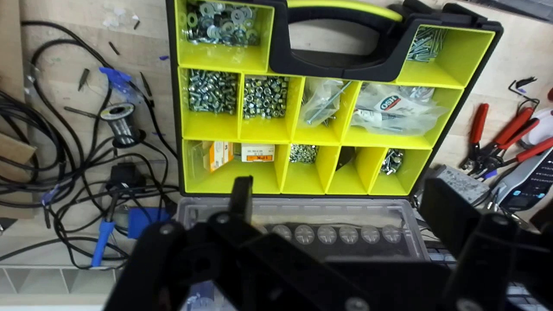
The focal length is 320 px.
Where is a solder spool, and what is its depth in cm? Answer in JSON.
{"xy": [116, 115], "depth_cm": 48.9}
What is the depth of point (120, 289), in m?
0.082
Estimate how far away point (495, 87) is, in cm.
58.9
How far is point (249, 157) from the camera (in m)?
0.561
